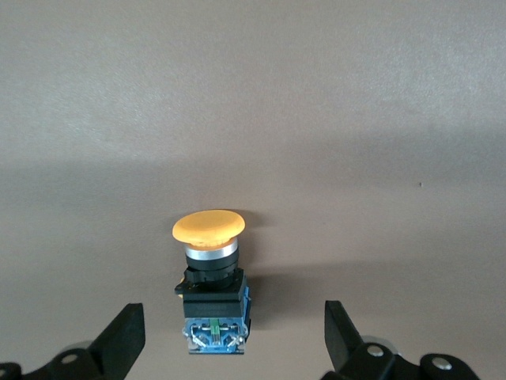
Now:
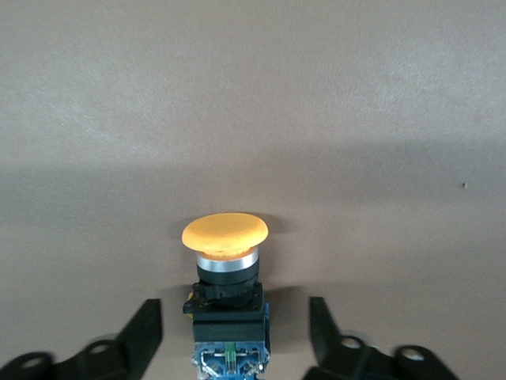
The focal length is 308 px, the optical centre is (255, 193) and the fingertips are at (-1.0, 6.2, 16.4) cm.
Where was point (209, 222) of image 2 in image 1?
[195, 218]
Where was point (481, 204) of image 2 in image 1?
[436, 201]
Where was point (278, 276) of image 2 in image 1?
[259, 264]
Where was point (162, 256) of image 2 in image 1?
[158, 247]
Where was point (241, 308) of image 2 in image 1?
[222, 290]
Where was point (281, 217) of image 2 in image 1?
[260, 213]
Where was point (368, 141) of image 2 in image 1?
[335, 146]
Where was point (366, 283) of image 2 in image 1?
[337, 270]
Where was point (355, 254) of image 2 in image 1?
[326, 245]
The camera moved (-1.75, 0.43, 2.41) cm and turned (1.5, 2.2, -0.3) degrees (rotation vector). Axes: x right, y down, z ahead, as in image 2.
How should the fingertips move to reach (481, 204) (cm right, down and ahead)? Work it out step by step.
Same point in image 1: (436, 201)
Lens distortion: small
With the camera's turn undone = (436, 201) rotated by (-1.5, -2.2, 0.3) degrees = (421, 210)
Disparity in x = 421 - 481 = -60 px
Pixels from centre = 421 - 255 = 166 px
Depth = (focal length * move right - pixels from centre * move ahead) / disparity = (308 * (-1.75) - 166 * 2.41) / (-60) = (-539 - 400.06) / (-60) = -939.06 / (-60) = 15.7 cm
Right of the camera ~ 11.7 cm
Down from the camera ~ 0.6 cm
Offset = (right, down, depth) - fingertips = (11.7, 0.6, 15.7) - (-1.0, 6.2, 16.4) = (12.7, -5.6, -0.7) cm
Between the fingers? no
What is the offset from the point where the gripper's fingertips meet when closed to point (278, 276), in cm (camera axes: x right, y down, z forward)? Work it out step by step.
Same point in image 1: (259, 264)
Lens distortion: small
With the camera's turn undone = (259, 264) rotated by (-1.5, -2.2, 0.3) degrees = (247, 273)
Disparity in x = 247 - 278 = -31 px
Pixels from centre = 247 - 255 = -8 px
Depth = (focal length * move right - pixels from centre * move ahead) / disparity = (308 * (-1.75) - (-8) * 2.41) / (-31) = (-539 - (-19.28)) / (-31) = -519.72 / (-31) = 16.8 cm
Right of the camera = (x - centre x) * depth / focal length = (278 - 255) * 16.8 / 308 = 1.3 cm
Down from the camera = (y - centre y) * depth / focal length = (276 - 193) * 16.8 / 308 = 4.5 cm
Offset = (right, down, depth) - fingertips = (1.3, 4.5, 16.8) - (-1.0, 6.2, 16.4) = (2.3, -1.7, 0.4) cm
Between the fingers? maybe
